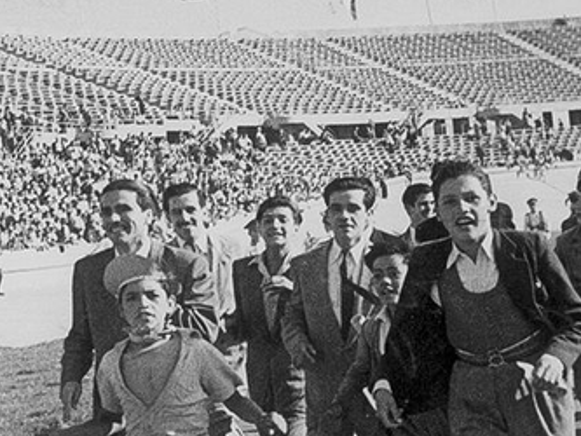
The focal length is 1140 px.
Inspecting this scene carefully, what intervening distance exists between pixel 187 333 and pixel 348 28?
69.3ft

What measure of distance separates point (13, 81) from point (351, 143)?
692 centimetres

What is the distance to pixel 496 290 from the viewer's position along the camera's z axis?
10.2ft

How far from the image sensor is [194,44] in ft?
73.1

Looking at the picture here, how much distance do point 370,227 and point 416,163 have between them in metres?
9.09

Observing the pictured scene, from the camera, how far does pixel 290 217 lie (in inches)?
181

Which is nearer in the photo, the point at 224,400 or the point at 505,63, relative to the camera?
the point at 224,400

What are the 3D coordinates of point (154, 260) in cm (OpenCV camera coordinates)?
(-47, 15, 393)

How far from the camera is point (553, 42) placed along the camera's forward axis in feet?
66.0

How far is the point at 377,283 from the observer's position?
12.7ft

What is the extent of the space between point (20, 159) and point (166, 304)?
1160cm

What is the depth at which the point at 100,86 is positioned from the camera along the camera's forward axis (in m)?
18.9

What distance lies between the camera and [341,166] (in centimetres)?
1450

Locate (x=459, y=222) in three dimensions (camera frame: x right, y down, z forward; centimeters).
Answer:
(46, 1, 317)

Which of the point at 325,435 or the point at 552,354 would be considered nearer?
the point at 552,354

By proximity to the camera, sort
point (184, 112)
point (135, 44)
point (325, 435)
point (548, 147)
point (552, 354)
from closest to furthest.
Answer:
1. point (552, 354)
2. point (325, 435)
3. point (548, 147)
4. point (184, 112)
5. point (135, 44)

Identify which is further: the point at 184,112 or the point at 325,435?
the point at 184,112

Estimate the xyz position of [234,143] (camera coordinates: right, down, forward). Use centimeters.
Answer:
(-76, -101, 1540)

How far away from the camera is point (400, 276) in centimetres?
381

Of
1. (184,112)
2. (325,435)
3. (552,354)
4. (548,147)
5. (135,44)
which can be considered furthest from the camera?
(135,44)

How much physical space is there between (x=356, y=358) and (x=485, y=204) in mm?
733

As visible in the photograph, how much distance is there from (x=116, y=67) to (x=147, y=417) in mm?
17735

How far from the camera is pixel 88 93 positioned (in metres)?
18.4
